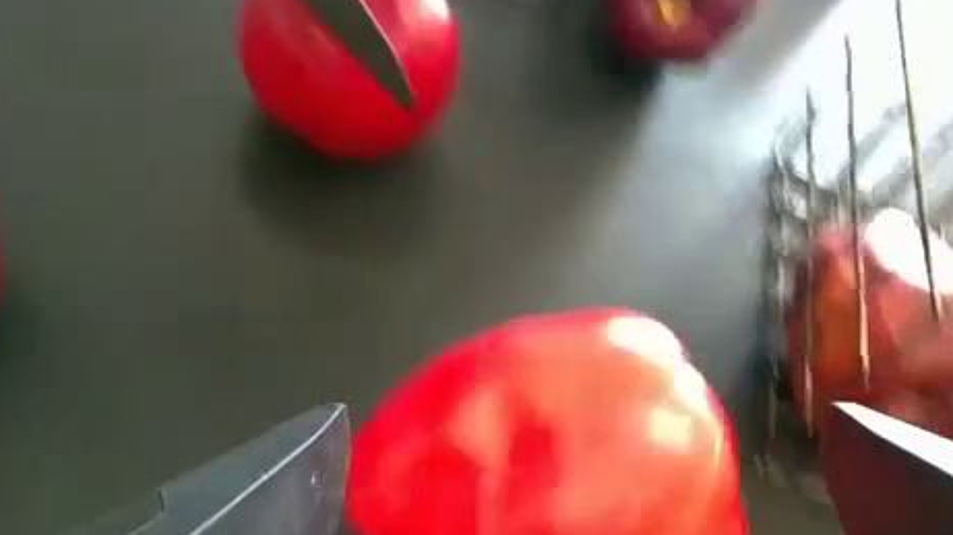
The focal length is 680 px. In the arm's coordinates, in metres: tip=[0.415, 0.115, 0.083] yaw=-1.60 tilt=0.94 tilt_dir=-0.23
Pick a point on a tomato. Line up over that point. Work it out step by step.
Tomato: at (323, 96)
Spot straight below the gripper: (586, 469)
Offset right in the image ≈ -0.066 m
Offset up in the image ≈ 0.123 m
Image right, in the arm's axes = (cos(yaw), sin(yaw)) = (cos(-1.60), sin(-1.60)) = (-0.029, -1.000)
Image up, in the arm's axes = (-sin(yaw), cos(yaw)) = (1.000, -0.029)
Move = offset right · image right + offset up · image up = -0.066 · (-0.029, -1.000) + 0.123 · (1.000, -0.029) = (0.125, 0.062) m
Target = tip + move = (0.415, 0.115) + (0.125, 0.062) = (0.540, 0.177) m
Distance to move = √(0.125² + 0.062²) = 0.140 m
Lined up already (within 0.02 m)? 0.140 ≥ 0.02, so no
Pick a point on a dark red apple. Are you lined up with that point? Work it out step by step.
Dark red apple: at (672, 17)
Spot straight below the gripper: (586, 469)
Offset right in the image ≈ 0.054 m
Offset up in the image ≈ 0.203 m
Image right, in the arm's axes = (cos(yaw), sin(yaw)) = (cos(-1.60), sin(-1.60)) = (-0.029, -1.000)
Image up, in the arm's axes = (-sin(yaw), cos(yaw)) = (1.000, -0.029)
Move = offset right · image right + offset up · image up = 0.054 · (-0.029, -1.000) + 0.203 · (1.000, -0.029) = (0.201, -0.060) m
Target = tip + move = (0.415, 0.115) + (0.201, -0.060) = (0.616, 0.055) m
Distance to move = √(0.201² + (-0.060)²) = 0.210 m
Lined up (within 0.02 m)? 0.210 ≥ 0.02, so no
